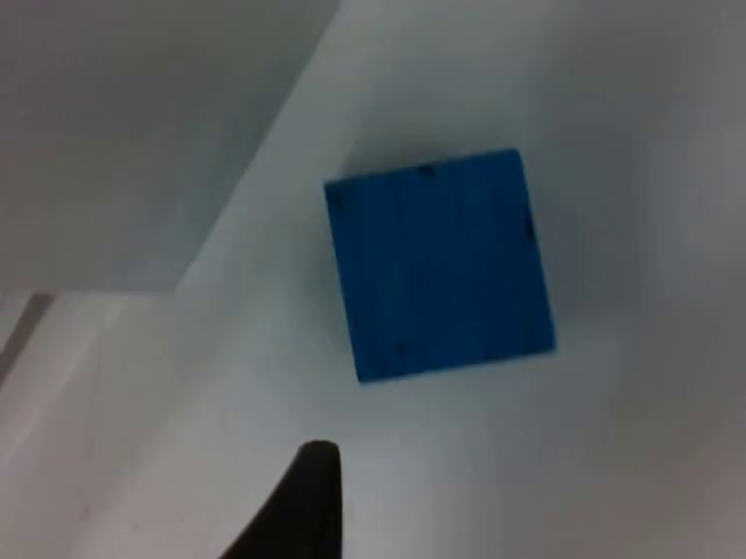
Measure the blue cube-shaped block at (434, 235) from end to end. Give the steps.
Physical size ~ 5.0 cm
Edge pixels: (421, 165), (458, 366)
Size in the image = sqrt((458 - 421)**2 + (366 - 165)**2) = 204 px
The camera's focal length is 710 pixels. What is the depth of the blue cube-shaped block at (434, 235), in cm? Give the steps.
Depth = focal length * physical size / size in the image = 710 * 5.0 / 204 = 17.4 cm
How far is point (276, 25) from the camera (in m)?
0.185
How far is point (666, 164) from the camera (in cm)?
22.4
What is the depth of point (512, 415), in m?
0.221
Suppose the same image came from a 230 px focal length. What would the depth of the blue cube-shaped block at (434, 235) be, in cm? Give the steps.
Depth = focal length * physical size / size in the image = 230 * 5.0 / 204 = 5.6 cm
